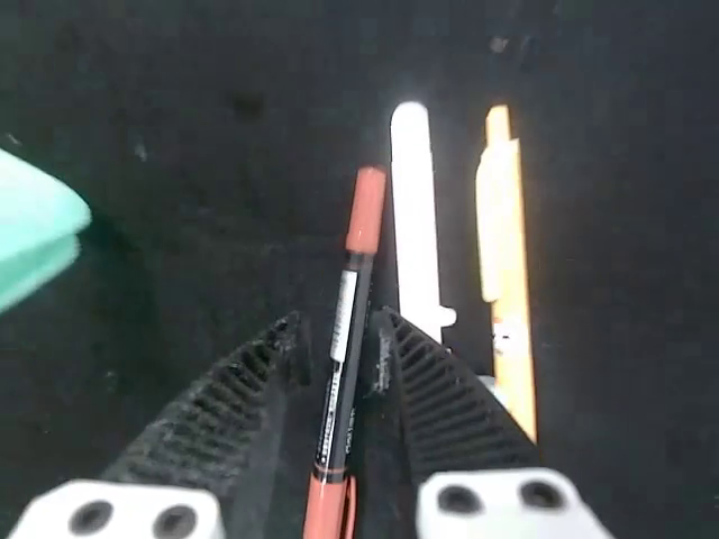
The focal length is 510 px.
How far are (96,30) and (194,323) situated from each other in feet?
0.328

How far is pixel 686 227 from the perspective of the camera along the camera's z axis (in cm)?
17.3

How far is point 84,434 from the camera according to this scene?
6.90 inches

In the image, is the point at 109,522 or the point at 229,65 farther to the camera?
the point at 229,65

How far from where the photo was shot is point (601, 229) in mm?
173

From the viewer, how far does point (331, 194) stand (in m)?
0.170

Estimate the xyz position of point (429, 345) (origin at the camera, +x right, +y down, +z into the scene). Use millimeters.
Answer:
(18, 19, 119)

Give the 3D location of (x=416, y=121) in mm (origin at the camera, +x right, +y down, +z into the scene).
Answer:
(21, -46, 168)

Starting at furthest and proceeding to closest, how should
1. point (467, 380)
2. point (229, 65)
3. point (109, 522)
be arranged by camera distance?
point (229, 65)
point (467, 380)
point (109, 522)

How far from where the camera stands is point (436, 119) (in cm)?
17.0

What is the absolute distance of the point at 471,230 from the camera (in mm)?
172

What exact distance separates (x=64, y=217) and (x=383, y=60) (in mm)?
114

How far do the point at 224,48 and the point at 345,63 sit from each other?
0.040 metres

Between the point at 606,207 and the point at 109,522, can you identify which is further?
the point at 606,207

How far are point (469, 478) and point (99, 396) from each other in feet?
0.464

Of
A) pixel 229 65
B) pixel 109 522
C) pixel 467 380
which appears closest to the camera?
pixel 109 522

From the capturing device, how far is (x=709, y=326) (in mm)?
175

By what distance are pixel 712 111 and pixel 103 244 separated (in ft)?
0.683

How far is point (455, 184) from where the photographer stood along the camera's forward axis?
0.171 m

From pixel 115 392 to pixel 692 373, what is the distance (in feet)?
0.648

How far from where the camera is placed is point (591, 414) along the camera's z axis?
0.577ft

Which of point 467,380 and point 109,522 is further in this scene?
point 467,380

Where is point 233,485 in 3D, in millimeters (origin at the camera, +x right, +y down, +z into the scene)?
(-19, 36, 83)
